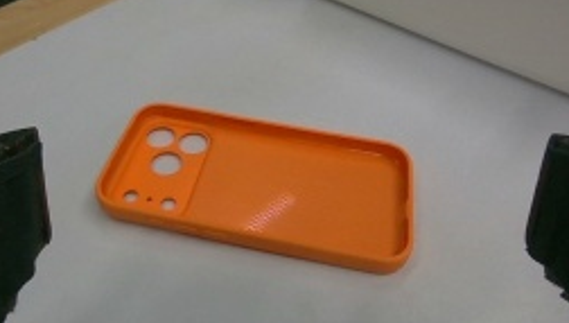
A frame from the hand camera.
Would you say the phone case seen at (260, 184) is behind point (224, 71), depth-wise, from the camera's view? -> No.
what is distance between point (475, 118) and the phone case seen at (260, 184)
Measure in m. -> Around 0.14 m.
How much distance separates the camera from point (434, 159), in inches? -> Around 11 in.
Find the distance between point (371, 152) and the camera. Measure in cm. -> Around 27 cm.
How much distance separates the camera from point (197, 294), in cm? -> Around 22 cm.
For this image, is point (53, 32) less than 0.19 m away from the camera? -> No.
